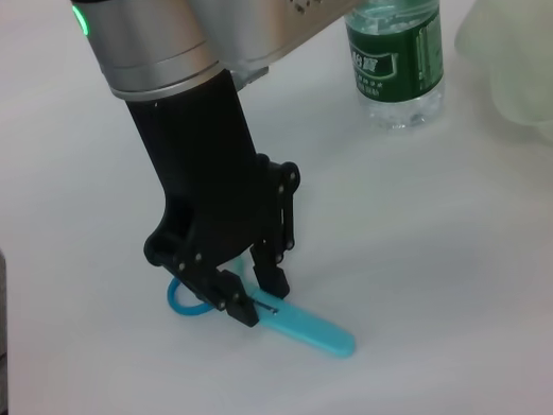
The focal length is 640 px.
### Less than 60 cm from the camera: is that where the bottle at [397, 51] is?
Yes

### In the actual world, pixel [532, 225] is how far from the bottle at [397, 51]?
Around 13.0 cm, point to point.

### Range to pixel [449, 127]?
43.8 cm, roughly.

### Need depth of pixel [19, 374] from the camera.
Its depth is about 38.7 cm.

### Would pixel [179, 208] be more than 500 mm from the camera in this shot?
No

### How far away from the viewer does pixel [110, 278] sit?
Roughly 42.1 cm.

